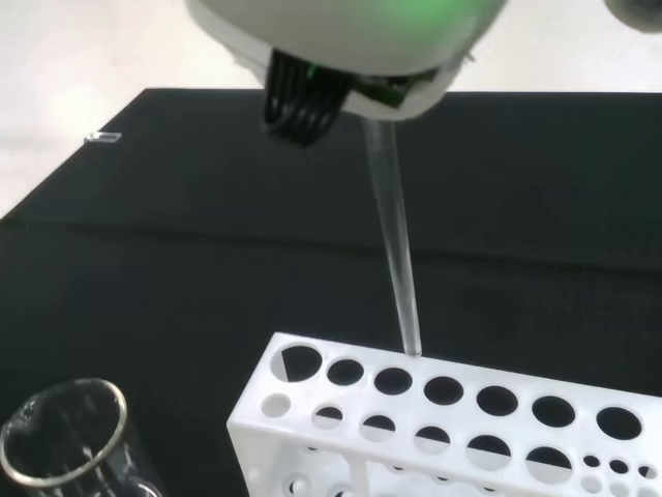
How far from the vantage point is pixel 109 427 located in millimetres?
381

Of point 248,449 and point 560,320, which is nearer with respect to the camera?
point 248,449

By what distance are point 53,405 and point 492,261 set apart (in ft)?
1.21

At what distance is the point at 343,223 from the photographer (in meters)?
0.63

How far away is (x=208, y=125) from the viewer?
831 millimetres

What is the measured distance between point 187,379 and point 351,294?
0.15 m

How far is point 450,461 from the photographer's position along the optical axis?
0.33 m

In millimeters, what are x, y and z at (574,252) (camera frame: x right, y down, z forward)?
(212, 2, 560)

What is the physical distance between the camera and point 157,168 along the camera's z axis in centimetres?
75.8

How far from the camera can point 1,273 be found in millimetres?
629

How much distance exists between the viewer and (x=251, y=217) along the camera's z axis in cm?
65.6

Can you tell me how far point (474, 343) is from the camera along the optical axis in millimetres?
492

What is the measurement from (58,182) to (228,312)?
34.2 cm

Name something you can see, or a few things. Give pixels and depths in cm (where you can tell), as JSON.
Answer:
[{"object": "white test tube rack", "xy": [445, 434], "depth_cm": 34.8}, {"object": "thin glass rod", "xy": [394, 242]}, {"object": "clear glass beaker", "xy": [64, 434]}]

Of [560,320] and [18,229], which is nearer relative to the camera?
[560,320]

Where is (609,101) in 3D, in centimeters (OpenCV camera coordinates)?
(33.0, -17.7, 76.5)

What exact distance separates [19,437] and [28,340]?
212 mm

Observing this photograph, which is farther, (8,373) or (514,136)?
(514,136)
